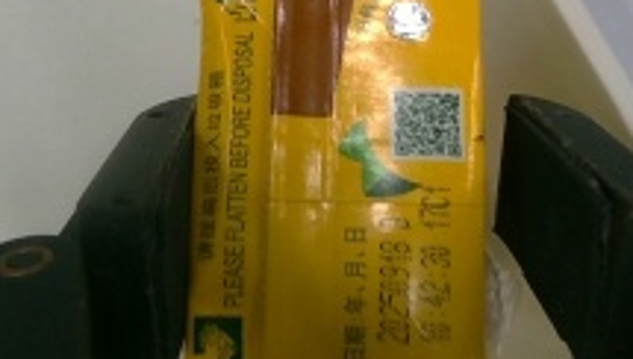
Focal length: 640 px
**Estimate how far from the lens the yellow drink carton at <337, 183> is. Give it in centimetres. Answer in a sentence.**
The depth is 9.3 centimeters.

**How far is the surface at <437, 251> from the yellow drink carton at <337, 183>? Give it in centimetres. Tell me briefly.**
About 1.7 centimeters.

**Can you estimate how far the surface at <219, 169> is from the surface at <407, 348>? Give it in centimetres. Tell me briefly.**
approx 3.4 centimeters

